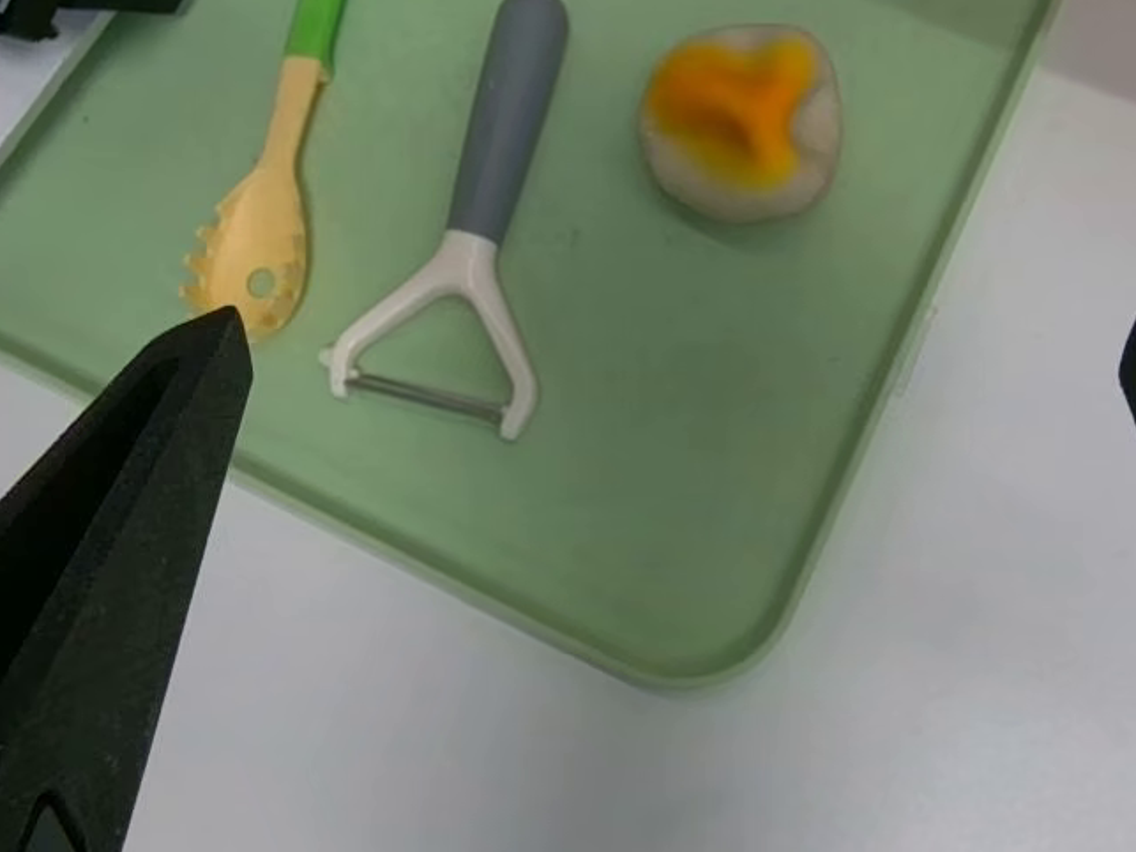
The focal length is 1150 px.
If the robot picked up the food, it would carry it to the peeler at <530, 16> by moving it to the left in the frame.
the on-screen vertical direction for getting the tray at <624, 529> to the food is up
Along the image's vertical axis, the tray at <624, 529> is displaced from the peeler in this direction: down.
